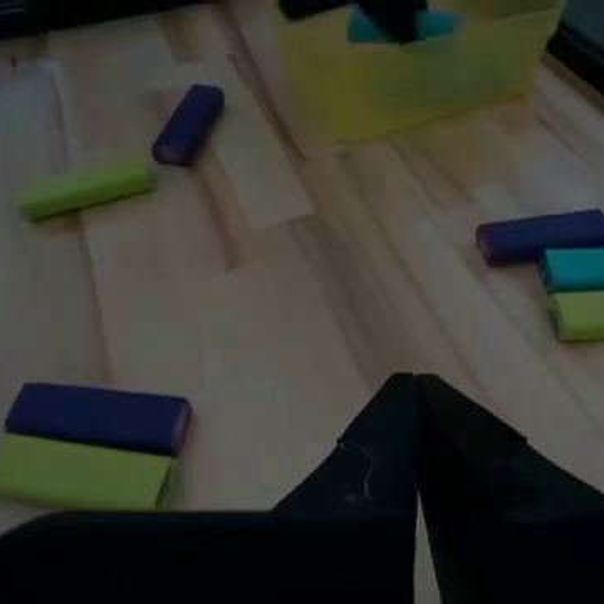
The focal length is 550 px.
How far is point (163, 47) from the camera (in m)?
0.455
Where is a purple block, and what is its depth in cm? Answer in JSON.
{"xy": [188, 126], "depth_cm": 36.7}
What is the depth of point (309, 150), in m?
0.375
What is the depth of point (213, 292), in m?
0.297
